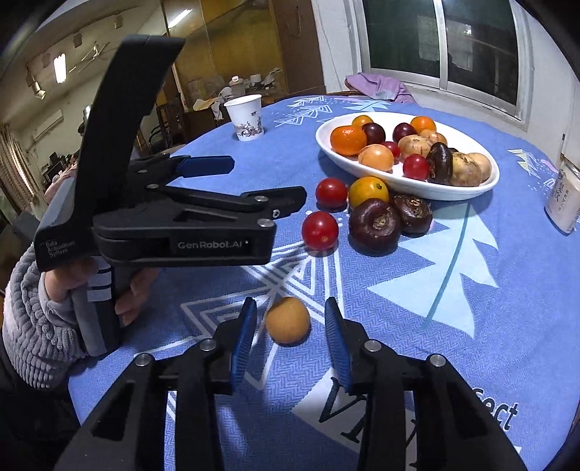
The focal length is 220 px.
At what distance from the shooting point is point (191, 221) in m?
0.092

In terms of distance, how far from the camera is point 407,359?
7.1 cm

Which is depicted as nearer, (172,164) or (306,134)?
(172,164)

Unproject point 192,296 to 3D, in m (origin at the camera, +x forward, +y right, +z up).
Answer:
(0.166, -0.080, -0.040)

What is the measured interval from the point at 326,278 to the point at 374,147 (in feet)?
0.510

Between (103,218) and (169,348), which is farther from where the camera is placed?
(169,348)

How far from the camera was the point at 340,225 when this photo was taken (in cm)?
19.9

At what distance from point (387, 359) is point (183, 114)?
2023mm

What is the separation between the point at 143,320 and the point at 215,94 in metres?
1.994

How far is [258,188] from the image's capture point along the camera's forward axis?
0.260 meters

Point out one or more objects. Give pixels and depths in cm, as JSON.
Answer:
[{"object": "small tan-orange fruit", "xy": [287, 320], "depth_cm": 12.3}, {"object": "blue-clothed tabletop", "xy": [453, 308], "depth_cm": 12.4}, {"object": "white plate", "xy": [468, 190], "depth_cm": 15.3}]

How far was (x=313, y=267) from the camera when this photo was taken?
17.2 centimetres

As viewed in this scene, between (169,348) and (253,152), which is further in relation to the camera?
(253,152)

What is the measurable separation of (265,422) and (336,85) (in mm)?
1682

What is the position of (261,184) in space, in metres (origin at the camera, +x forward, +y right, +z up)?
(0.264, -0.037, 0.076)

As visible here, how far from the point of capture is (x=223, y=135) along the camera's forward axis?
434mm

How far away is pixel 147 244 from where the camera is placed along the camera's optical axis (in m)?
0.078

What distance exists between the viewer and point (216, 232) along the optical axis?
0.087 meters
